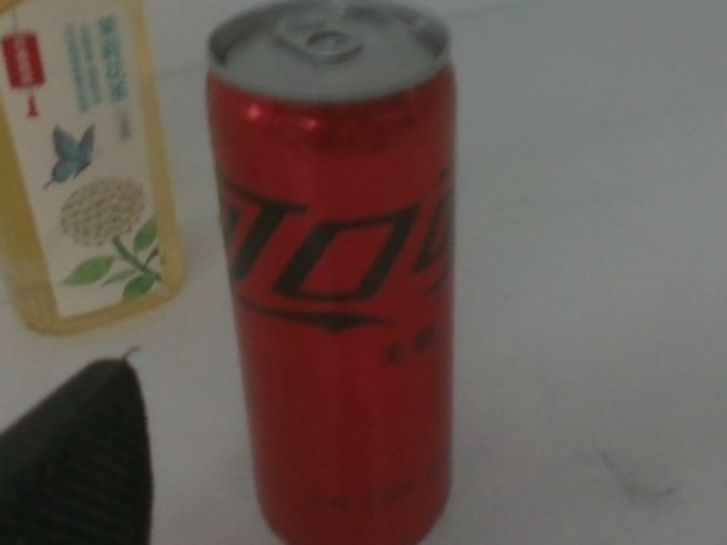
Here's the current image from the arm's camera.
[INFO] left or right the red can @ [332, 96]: left
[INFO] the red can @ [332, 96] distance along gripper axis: 9.6 cm
